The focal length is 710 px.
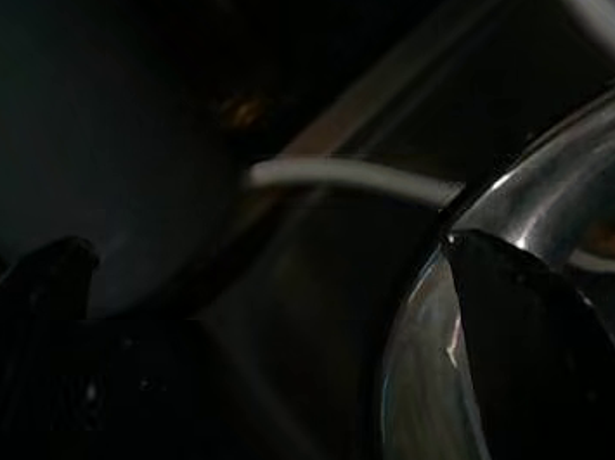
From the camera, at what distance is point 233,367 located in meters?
0.295

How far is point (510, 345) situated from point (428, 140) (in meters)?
0.276

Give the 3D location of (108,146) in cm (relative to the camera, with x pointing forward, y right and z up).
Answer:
(27.0, -7.9, 3.3)

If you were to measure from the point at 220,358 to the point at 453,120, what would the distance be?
169 millimetres

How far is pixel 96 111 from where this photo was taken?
10.33 inches

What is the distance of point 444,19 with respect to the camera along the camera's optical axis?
0.372m

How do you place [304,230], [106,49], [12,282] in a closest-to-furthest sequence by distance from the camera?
[12,282] < [106,49] < [304,230]

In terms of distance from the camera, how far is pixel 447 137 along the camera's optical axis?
36.2cm

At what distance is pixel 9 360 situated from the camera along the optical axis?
6.9 cm

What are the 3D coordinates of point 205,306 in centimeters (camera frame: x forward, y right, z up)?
(32.1, -4.8, -3.5)

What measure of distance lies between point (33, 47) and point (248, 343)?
0.151m

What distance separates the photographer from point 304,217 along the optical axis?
344 mm

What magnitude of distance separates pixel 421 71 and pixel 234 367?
0.179m

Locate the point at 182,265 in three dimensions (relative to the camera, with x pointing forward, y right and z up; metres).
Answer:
(0.301, -0.055, -0.015)

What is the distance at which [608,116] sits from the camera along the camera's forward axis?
0.158 metres

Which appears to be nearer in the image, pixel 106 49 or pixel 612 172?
pixel 612 172

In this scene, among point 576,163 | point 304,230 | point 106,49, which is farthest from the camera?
point 304,230

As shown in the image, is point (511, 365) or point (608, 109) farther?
point (608, 109)

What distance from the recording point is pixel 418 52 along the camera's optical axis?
36.8 centimetres

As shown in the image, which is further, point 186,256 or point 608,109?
point 186,256

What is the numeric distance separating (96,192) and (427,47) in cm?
19.2

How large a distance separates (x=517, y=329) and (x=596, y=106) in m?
0.088

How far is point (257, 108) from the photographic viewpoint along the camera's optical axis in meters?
0.363
